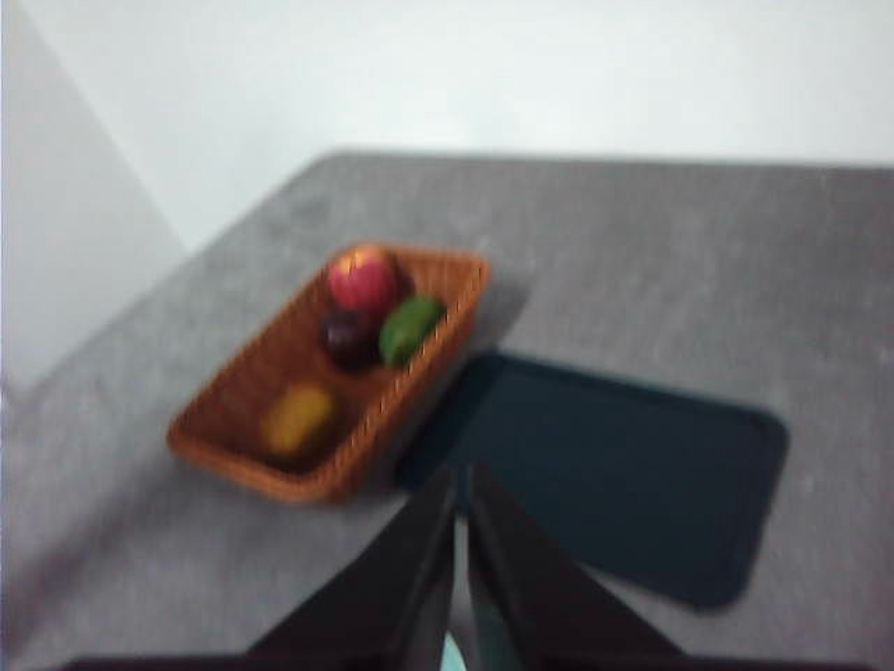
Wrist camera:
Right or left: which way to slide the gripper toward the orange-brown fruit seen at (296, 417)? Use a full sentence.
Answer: Relative to my fingers, the orange-brown fruit seen at (296, 417) is on my left.
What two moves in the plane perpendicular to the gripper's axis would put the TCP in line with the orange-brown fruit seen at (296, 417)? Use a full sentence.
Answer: To center the orange-brown fruit seen at (296, 417) on the tool axis, the gripper moves 13 cm to the left and 18 cm down.
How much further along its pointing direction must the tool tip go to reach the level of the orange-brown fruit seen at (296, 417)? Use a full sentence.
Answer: Along the tool axis, the orange-brown fruit seen at (296, 417) sits beyond the tool tip by 36 cm.
